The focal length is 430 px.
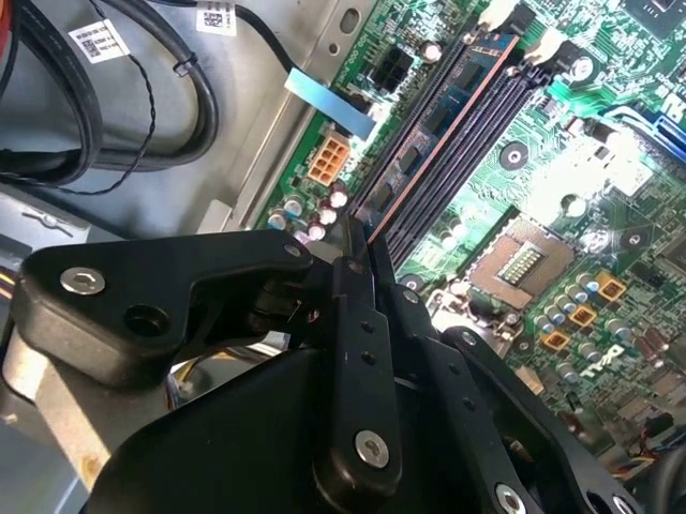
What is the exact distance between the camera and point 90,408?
0.062 meters

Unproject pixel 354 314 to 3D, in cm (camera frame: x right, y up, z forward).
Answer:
(0.3, -1.3, 9.5)

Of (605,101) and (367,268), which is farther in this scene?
(605,101)

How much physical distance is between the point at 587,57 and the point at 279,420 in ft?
0.563

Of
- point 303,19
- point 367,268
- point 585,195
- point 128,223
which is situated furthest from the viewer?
point 128,223

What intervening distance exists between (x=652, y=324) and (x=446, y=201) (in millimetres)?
138

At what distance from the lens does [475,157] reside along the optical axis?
17.3 cm

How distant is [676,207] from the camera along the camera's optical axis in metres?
0.188

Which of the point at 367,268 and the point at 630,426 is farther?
the point at 630,426

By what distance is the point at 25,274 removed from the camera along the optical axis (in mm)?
64

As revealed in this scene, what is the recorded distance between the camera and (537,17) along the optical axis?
151 mm

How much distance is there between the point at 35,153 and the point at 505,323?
8.85 inches

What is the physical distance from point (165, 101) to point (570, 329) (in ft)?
0.741

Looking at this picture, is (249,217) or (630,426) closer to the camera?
(249,217)

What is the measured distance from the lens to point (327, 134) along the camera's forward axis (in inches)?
6.58

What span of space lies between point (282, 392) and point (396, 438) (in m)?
0.021

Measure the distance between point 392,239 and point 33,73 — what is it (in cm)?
16.5

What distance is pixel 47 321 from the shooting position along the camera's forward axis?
63 millimetres

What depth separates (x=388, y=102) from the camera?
0.164 metres

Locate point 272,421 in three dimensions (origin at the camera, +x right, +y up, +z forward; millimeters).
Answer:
(-11, -27, 68)

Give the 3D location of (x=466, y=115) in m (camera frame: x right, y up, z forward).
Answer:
(0.048, 0.055, 0.164)

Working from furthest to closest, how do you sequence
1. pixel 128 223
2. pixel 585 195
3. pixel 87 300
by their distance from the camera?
pixel 128 223 → pixel 585 195 → pixel 87 300

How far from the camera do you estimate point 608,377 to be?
238mm
